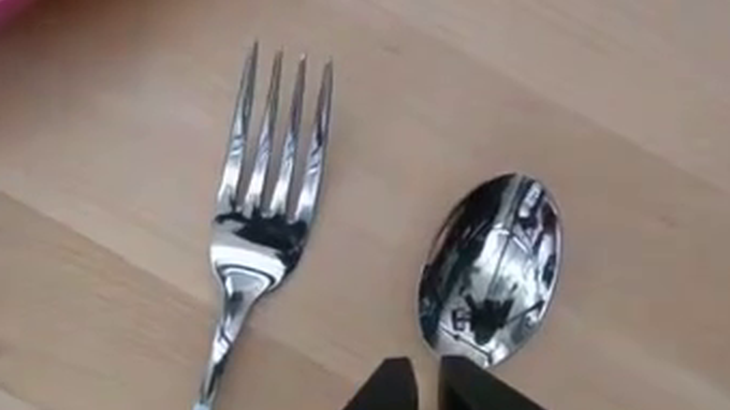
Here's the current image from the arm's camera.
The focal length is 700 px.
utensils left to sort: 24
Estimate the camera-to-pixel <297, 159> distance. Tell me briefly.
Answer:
Around 18.9 centimeters.
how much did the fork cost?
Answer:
i can't tell the fork's price from a photo.
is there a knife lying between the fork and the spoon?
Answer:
no, there's just bare wooden surface between them.
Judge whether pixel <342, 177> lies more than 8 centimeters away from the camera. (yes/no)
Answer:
Yes.
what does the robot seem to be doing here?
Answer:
it looks like the gripper is reaching in to pick up or place some cutlery on a wooden surface.
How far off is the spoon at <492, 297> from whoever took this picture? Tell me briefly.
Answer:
About 16.8 centimeters from the camera.
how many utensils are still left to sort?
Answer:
there are 24 utensils left to sort.
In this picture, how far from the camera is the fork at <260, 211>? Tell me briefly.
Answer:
18.6 centimeters, roughly.
